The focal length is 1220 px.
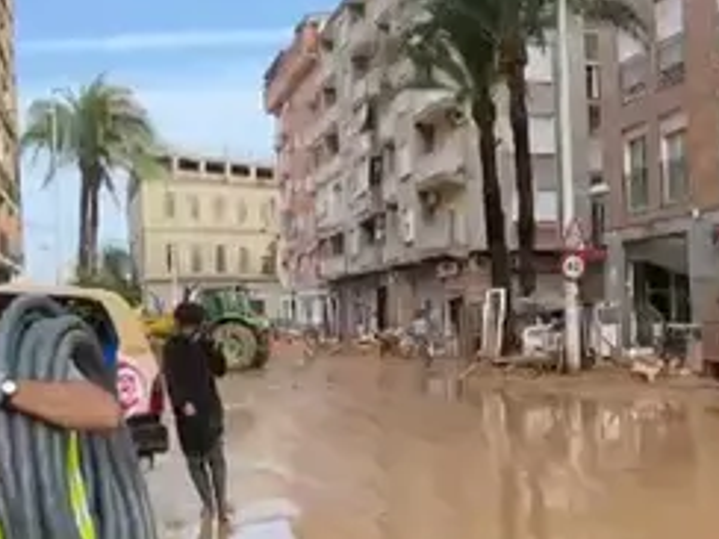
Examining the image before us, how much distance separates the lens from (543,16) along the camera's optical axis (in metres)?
29.2

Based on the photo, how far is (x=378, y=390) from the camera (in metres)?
25.1

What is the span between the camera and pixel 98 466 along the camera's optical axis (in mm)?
3325

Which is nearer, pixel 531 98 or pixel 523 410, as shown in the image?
pixel 523 410

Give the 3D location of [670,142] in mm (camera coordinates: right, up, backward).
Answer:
(8432, 3417, -32940)

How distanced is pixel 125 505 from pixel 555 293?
42.5m

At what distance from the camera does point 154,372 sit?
1054 cm

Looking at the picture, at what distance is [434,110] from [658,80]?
728 inches

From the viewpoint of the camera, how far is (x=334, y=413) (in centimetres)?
1949

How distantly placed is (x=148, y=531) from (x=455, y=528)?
5.89 metres

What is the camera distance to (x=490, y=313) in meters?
31.1

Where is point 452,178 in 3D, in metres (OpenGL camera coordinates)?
(3.82, 3.70, -50.02)

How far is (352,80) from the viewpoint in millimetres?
70296

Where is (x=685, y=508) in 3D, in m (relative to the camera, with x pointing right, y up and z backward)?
(2.59, -1.90, -9.54)

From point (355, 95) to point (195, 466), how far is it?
60.5 metres

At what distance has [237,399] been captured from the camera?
23.4 m

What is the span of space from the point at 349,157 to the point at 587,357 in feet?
146

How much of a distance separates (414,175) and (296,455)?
41.6 meters

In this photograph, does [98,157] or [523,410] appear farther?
[98,157]

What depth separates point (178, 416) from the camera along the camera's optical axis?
9.47 meters
